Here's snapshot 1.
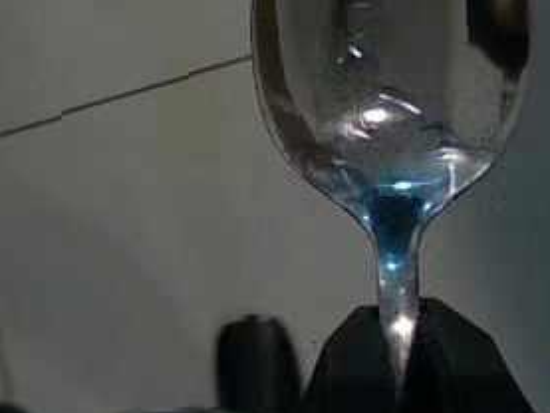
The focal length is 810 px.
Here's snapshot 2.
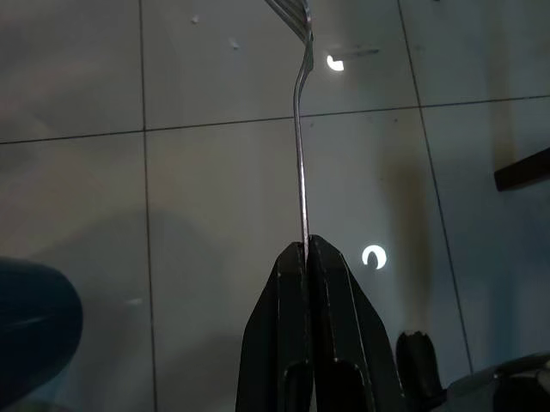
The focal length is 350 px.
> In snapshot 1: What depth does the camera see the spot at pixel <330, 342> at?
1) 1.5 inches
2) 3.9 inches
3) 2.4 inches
2)
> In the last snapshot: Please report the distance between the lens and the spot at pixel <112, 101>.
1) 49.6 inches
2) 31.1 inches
2)
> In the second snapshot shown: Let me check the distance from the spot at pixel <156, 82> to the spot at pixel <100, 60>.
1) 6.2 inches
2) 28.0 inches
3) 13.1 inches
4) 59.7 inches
1)
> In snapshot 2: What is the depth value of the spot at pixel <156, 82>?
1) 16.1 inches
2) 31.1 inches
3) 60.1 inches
2)
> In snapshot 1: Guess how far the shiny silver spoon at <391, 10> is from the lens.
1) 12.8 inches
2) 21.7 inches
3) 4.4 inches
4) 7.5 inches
3)
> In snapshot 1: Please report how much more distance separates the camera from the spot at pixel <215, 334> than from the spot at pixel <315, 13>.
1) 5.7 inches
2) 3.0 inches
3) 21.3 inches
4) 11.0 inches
3)
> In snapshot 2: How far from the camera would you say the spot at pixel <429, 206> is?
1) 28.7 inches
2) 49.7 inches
1)
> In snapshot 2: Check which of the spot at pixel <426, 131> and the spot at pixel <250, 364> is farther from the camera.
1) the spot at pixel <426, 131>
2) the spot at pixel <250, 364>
1)
